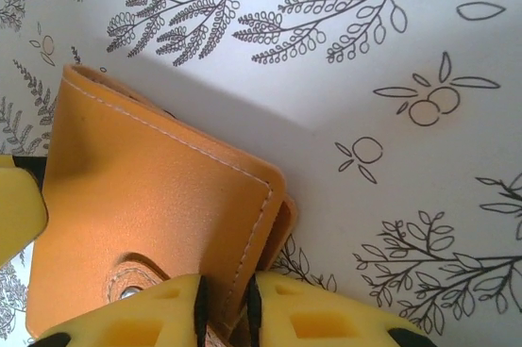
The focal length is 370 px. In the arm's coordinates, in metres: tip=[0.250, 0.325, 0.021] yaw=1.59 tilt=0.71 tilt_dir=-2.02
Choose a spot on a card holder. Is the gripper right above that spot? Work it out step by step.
Card holder: at (154, 206)
Going straight down, the gripper lands at: (227, 289)
Error right in the picture ≈ -0.016 m
Error up in the picture ≈ 0.021 m
Picture right, in the arm's axes = (cos(yaw), sin(yaw)) = (cos(1.59), sin(1.59)) = (-0.019, 1.000)
Picture up, in the arm's axes = (-sin(yaw), cos(yaw)) = (-1.000, -0.019)
Move = error right × picture right + error up × picture up = -0.016 × (-0.019, 1.000) + 0.021 × (-1.000, -0.019) = (-0.021, -0.016) m
Target = tip + move = (0.250, 0.325) + (-0.021, -0.016) = (0.229, 0.309) m
Distance to move = √((-0.021)² + (-0.016)²) = 0.026 m
Lined up (within 0.02 m)? 0.026 ≥ 0.02, so no
